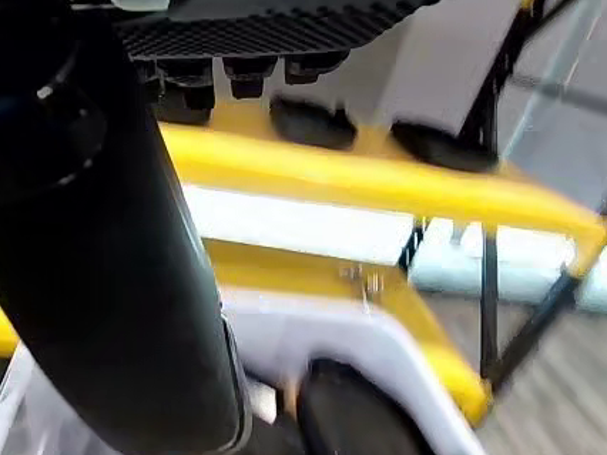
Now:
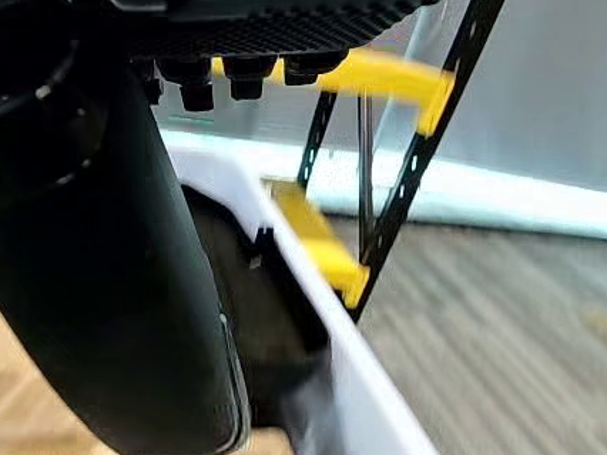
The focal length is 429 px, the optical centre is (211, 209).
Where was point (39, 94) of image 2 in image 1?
on the gripper
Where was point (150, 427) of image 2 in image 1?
on the gripper
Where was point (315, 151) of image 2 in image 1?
[421, 239]
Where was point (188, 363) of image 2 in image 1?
on the gripper
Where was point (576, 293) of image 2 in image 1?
out of view
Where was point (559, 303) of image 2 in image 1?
out of view
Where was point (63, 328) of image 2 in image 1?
on the gripper
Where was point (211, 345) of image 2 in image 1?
on the gripper
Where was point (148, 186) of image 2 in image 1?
on the gripper
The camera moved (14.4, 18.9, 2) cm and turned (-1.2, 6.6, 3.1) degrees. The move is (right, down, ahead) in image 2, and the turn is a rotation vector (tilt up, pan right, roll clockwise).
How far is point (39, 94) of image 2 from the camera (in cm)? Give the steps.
In image 1: it moves with the camera, so can't triangulate
Depth by eye ≈ 5.0 cm
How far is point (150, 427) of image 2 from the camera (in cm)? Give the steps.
In image 1: it moves with the camera, so can't triangulate
Depth by eye ≈ 8.3 cm
